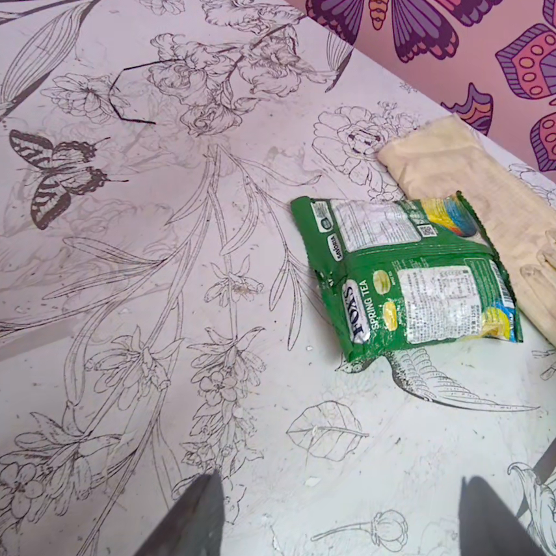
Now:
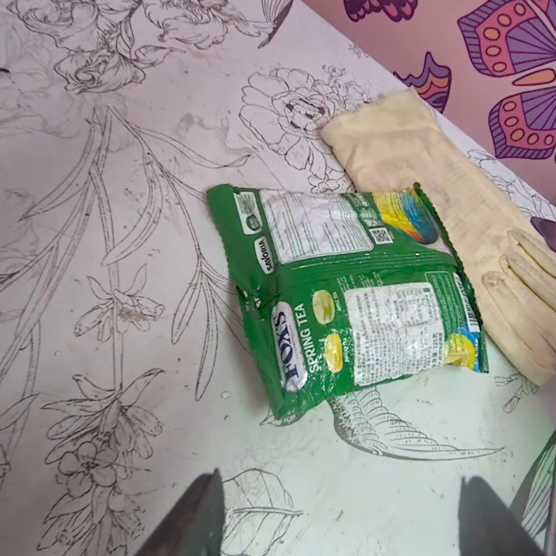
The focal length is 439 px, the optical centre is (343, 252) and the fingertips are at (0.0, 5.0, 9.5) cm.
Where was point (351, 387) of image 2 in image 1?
[405, 344]
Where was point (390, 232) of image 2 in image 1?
[435, 228]
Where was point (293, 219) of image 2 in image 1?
[357, 219]
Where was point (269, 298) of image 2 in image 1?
[340, 278]
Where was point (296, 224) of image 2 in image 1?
[359, 222]
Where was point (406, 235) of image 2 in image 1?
[448, 230]
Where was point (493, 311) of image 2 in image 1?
[530, 295]
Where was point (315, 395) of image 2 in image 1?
[376, 346]
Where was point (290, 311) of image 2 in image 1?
[356, 286]
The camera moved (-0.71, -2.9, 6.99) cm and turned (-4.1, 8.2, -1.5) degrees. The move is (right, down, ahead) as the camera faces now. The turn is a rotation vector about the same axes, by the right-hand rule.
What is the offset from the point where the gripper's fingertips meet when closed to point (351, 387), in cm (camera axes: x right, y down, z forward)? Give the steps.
Same point in image 1: (405, 344)
Lens distortion: small
Corrected for the turn = (405, 344) rotated by (4.1, -8.2, 1.5) degrees = (339, 312)
Parallax in y = 312 − 387 = -75 px
Pixels from centre = 312 − 252 = 60 px
Depth = (focal length × move down − pixels from centre × move ahead) ÷ parallax = (439 × (-2.9) − 60 × 6.99) ÷ (-75) = (-1273.1 − 419.4) ÷ (-75) = -1692.5 ÷ (-75) = 22.6 cm
Right of the camera ≈ 0.4 cm
Down from the camera ≈ 6.5 cm
Offset = (right, down, depth) − fingertips = (0.4, 6.5, 22.6) − (0.0, 5.0, 9.5) = (0.4, 1.5, 13.1) cm
Between the fingers? no
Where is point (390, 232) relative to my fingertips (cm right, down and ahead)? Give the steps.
Same point in image 1: (435, 228)
Lens distortion: small
Corrected for the turn = (435, 228) rotated by (4.1, -8.2, 1.5) degrees = (372, 199)
Parallax in y = 199 − 232 = -33 px
Pixels from centre = 199 − 252 = -53 px
Depth = (focal length × move down − pixels from centre × move ahead) ÷ parallax = (439 × (-2.9) − (-53) × 6.99) ÷ (-33) = (-1273.1 − (-370.47)) ÷ (-33) = -902.63 ÷ (-33) = 27.4 cm
Right of the camera = (x − centre x) × depth ÷ focal length = (390 − 343) × 27.4 ÷ 439 = 2.9 cm
Down from the camera = (y − centre y) × depth ÷ focal length = (232 − 252) × 27.4 ÷ 439 = -1.2 cm
Offset = (right, down, depth) − fingertips = (2.9, -1.2, 27.4) − (0.0, 5.0, 9.5) = (2.9, -6.2, 17.9) cm
Between the fingers? no
